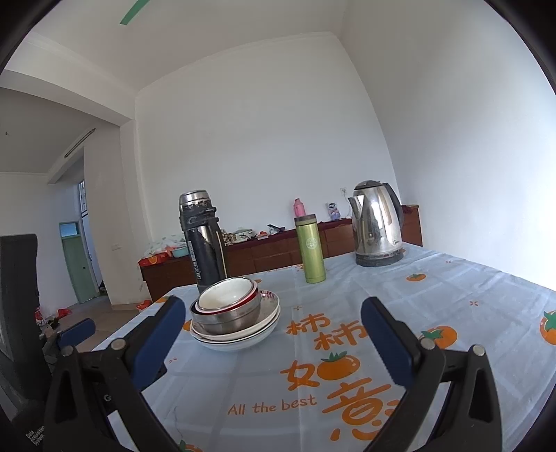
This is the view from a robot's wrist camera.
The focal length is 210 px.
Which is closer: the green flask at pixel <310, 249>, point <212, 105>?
The green flask at pixel <310, 249>.
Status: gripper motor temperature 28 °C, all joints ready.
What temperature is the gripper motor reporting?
The gripper motor is reporting 28 °C.
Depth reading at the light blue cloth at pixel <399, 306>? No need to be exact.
13 in.
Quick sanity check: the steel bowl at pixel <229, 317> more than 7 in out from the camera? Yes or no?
Yes.
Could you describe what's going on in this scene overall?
A table with a pale blue, orange-patterned cloth stands in a white-walled room, holding stacked bowls, a couple of flasks and a metal kettle. Black gripper fingers reach in from the bottom of the view. Behind the table is a brown wooden surface with assorted items on it, and a doorway is visible on the left.
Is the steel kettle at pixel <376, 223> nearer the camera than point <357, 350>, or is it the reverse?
Point <357, 350>.
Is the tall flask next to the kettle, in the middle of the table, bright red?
No, it's green.
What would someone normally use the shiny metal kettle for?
A kettle is normally used for boiling water, for example to make tea.
